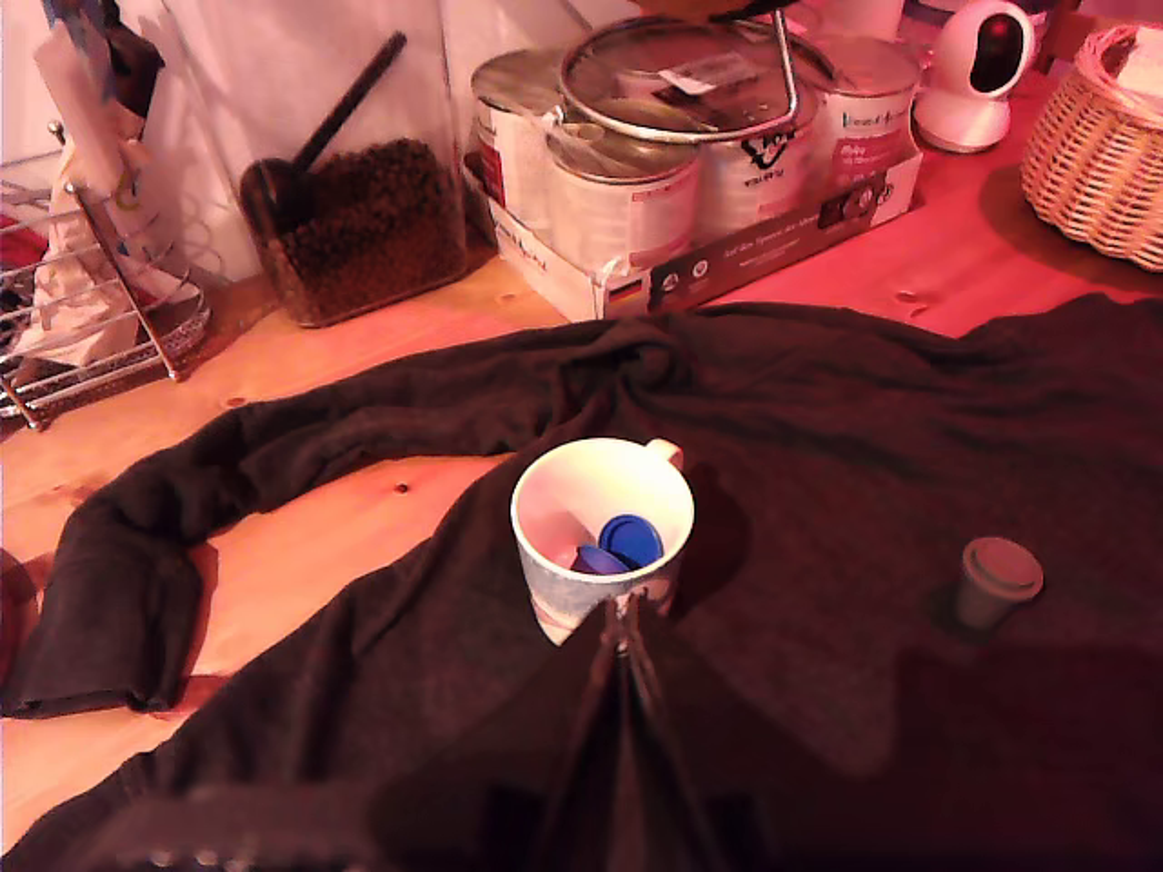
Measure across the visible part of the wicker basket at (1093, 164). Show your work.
Physical span ~ 15.5 cm
Opposite edges: (1092, 35), (1092, 244)
Apparent span = 244 - 35 = 209 px
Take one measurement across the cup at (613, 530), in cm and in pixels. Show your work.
Physical span ~ 8.0 cm
Opposite edges: (520, 554), (693, 510)
Apparent span = sqrt((693 - 520)**2 + (554 - 510)**2) = 179 px
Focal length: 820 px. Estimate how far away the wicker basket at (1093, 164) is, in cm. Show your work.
Distance from the camera = focal length * physical span / apparent span = 820 * 15.5 / 209 = 60.8 cm
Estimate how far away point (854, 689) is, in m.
0.392
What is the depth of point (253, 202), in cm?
52.1
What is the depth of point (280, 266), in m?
0.542
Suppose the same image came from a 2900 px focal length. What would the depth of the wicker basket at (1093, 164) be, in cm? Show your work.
Distance from the camera = focal length * physical span / apparent span = 2900 * 15.5 / 209 = 215.1 cm
